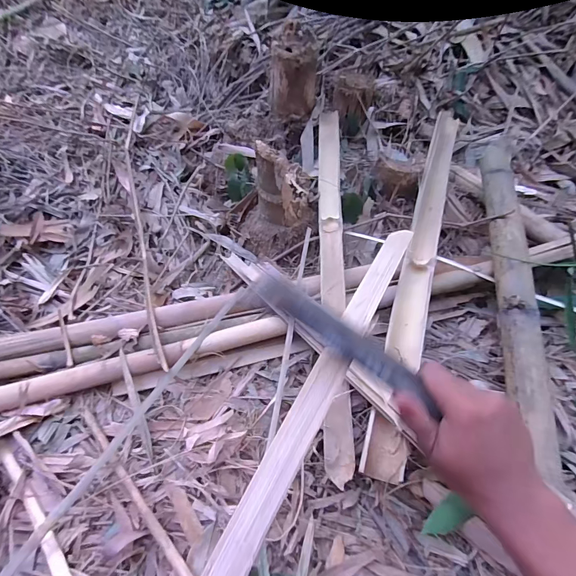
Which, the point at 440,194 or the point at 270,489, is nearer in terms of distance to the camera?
the point at 270,489

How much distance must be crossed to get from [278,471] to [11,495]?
0.554 metres

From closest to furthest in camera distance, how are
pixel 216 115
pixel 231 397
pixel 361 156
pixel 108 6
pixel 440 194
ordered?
pixel 231 397 < pixel 440 194 < pixel 361 156 < pixel 216 115 < pixel 108 6

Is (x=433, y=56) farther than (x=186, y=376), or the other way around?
(x=433, y=56)

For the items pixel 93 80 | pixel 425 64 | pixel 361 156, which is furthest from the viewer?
pixel 93 80

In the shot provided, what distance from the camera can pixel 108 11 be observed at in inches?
73.49

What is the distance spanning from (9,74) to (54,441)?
145.4 centimetres

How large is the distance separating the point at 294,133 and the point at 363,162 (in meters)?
0.210

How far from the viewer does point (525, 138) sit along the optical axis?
0.957 metres

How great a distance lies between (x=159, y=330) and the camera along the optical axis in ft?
2.354

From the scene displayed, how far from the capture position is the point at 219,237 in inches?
36.76

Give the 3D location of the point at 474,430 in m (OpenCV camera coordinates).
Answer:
(0.143, 0.109, 0.271)

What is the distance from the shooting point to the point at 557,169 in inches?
37.26

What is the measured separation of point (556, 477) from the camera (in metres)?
0.540

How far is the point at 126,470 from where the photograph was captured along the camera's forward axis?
58.4 centimetres

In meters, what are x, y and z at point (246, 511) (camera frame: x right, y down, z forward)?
(-0.024, 0.130, 0.206)

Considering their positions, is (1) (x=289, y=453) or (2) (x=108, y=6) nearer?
(1) (x=289, y=453)

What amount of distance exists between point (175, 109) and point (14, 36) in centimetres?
80.3

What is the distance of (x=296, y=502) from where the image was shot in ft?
1.797

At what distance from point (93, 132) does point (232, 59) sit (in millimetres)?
567

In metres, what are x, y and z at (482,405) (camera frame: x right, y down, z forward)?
(0.151, 0.092, 0.275)

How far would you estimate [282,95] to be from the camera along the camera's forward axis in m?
0.922

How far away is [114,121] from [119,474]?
3.603ft
